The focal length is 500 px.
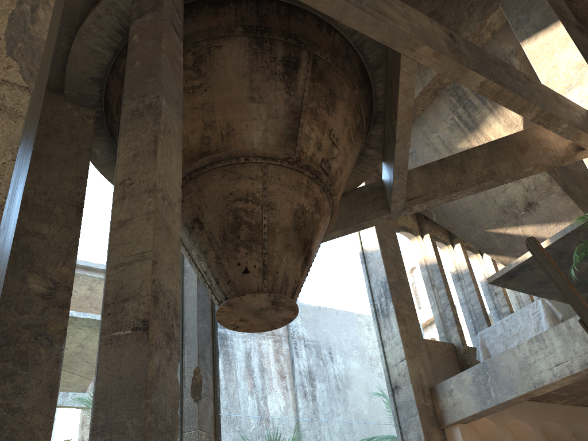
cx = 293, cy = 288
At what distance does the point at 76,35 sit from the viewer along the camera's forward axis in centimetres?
515

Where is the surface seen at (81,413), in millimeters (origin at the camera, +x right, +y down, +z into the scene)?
(-17878, 10531, 42520)

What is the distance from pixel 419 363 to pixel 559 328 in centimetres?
265

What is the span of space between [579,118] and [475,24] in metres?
3.60

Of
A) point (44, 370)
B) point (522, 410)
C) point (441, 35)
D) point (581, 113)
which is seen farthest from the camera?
point (522, 410)

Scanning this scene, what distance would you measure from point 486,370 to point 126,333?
6.66 meters

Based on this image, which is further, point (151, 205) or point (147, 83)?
point (147, 83)

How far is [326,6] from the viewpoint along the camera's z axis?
4486mm

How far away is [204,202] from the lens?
4.89m

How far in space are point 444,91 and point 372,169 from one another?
3.86 meters

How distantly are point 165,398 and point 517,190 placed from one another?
29.9 ft

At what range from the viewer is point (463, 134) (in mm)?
10011

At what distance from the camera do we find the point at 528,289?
10.7 metres

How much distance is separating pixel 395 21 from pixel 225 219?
250 cm

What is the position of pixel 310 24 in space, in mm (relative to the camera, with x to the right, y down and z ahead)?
(174, -2709, 5171)

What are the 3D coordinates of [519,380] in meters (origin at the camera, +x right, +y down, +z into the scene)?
(3.29, 1.34, 7.37)

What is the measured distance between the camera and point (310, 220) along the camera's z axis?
5.13 meters

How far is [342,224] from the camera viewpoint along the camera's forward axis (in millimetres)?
7403

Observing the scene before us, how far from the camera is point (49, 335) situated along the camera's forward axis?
4391mm

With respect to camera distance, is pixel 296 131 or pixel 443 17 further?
pixel 443 17

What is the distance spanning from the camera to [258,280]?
4754 millimetres

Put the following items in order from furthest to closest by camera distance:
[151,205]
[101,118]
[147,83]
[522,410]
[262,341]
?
[262,341] → [522,410] → [101,118] → [147,83] → [151,205]

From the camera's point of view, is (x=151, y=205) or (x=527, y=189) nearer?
(x=151, y=205)
